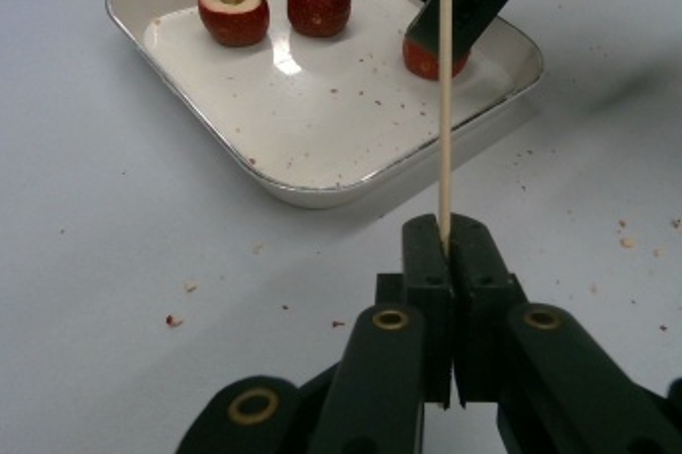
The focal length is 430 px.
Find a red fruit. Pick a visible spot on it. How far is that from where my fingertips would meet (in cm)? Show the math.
Where the fingertips would meet: at (433, 254), depth ≈ 11.4 cm
Red fruit: at (234, 12), depth ≈ 17.7 cm
Forward = object depth − fingertip depth = 17.7 − 11.4 = 6.3 cm
Right of the fingertips ≈ -7.7 cm
Down from the fingertips ≈ -9.6 cm
Total distance = √(forward² + right² + down²) = √(6.3² + (-7.7)² + (-9.6)²) = 13.8 cm
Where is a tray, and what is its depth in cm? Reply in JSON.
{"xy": [316, 108], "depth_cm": 17.8}
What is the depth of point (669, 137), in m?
0.209
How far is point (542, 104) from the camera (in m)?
0.209
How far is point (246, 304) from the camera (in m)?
0.130
